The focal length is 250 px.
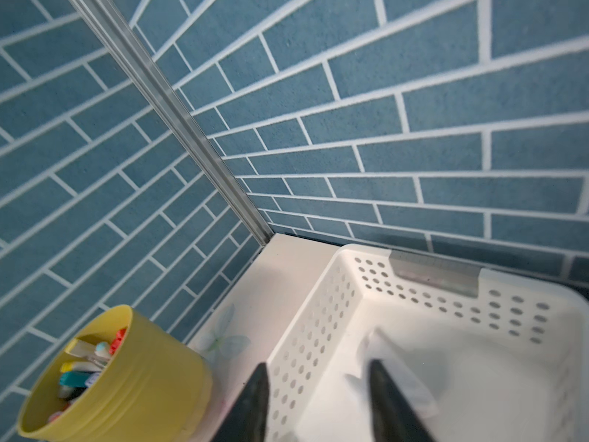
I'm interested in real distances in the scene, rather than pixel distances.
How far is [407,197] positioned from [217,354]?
346 millimetres

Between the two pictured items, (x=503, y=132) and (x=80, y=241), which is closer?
(x=503, y=132)

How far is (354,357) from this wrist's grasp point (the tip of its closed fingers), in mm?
211

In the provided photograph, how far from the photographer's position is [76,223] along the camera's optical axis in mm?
380

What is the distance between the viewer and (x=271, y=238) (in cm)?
58.2

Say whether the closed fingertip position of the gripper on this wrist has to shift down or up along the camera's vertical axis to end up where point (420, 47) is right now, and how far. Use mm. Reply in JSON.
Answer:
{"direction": "up", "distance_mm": 171}

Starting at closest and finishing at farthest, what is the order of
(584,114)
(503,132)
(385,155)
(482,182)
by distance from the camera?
(584,114)
(503,132)
(482,182)
(385,155)

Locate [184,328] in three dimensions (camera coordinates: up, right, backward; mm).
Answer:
(-195, -212, -491)

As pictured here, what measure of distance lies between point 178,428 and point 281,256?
273 millimetres

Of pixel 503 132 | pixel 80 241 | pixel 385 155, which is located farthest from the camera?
pixel 80 241

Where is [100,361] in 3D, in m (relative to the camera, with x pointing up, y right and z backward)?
(-0.148, -0.218, -0.290)

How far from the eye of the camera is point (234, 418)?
0.067 metres

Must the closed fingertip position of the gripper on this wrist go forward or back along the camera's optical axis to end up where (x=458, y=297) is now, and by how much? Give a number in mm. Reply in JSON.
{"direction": "forward", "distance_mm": 128}

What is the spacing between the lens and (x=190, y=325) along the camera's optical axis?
1.636ft

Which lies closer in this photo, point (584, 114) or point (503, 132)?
point (584, 114)

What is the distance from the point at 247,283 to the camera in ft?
1.543

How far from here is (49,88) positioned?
35.4 centimetres

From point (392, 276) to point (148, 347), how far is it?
0.263m

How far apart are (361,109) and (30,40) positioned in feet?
1.381

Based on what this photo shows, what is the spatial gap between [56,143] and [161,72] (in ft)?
0.566

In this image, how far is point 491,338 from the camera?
0.749ft

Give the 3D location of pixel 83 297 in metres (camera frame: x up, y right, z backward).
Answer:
(-0.107, -0.314, -0.391)

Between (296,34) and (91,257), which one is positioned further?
(91,257)

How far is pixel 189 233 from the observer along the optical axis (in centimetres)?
48.4

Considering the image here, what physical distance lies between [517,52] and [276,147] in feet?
0.882

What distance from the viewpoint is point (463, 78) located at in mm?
174

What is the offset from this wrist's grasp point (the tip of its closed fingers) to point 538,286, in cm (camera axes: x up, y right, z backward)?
(0.8, 17.2, -7.5)
